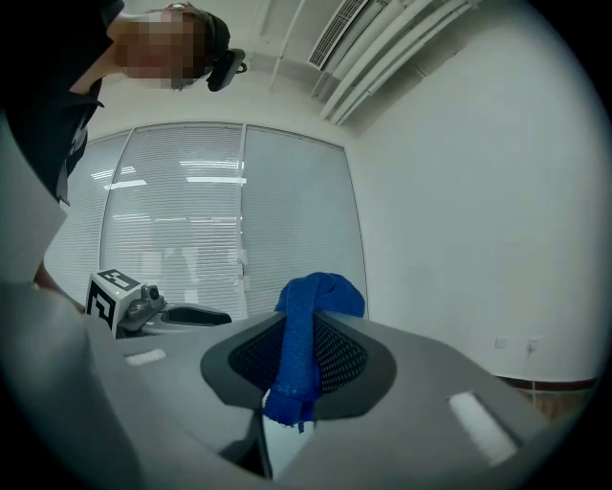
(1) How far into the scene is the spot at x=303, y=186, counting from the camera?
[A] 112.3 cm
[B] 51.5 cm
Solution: [A]
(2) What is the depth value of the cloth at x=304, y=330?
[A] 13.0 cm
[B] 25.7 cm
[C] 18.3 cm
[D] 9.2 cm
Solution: [D]
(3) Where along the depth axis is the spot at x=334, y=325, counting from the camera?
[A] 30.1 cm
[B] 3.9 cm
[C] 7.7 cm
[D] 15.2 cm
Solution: [C]
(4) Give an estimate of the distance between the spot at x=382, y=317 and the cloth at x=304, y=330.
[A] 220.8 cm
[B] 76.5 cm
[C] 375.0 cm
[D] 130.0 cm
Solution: [D]
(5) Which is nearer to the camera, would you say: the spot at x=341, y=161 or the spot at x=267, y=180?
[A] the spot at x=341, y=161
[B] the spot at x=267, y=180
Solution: [B]
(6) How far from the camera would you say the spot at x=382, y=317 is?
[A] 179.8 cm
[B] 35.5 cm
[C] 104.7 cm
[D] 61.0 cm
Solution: [C]
